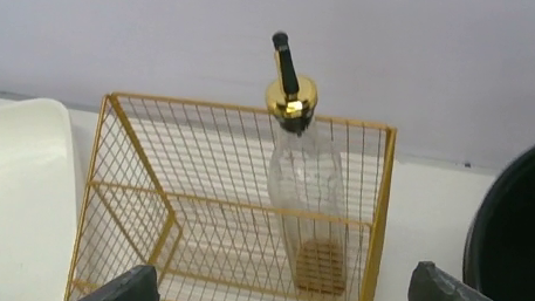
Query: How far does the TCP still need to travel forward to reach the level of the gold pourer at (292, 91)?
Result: Approximately 19 centimeters
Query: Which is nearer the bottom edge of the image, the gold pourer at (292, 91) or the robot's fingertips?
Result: The robot's fingertips
